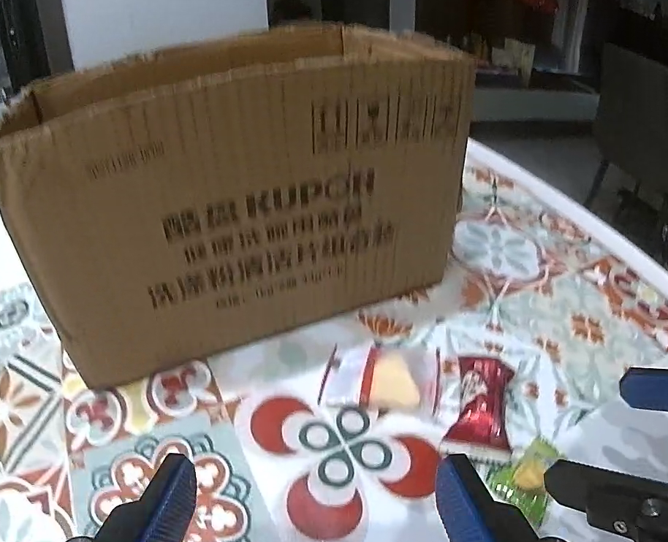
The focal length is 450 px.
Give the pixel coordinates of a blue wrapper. Not in this picture.
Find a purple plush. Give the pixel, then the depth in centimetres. Not in the image.
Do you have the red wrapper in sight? Yes.
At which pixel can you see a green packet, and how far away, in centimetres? 522,486, 17 cm
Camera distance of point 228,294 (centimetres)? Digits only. 22
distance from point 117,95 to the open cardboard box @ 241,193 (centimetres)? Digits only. 15
